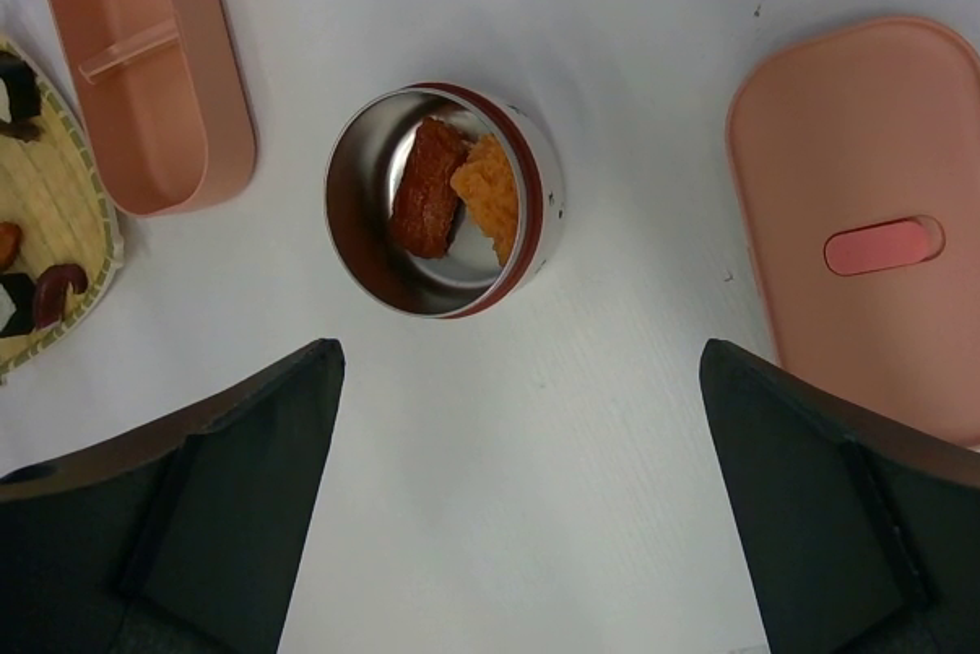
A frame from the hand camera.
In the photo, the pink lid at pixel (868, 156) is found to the right of the gripper.
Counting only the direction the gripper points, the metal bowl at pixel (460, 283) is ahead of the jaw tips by 14 cm.
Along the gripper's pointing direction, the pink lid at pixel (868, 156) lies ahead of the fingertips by 13 cm.
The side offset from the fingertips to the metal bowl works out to 3 cm left.
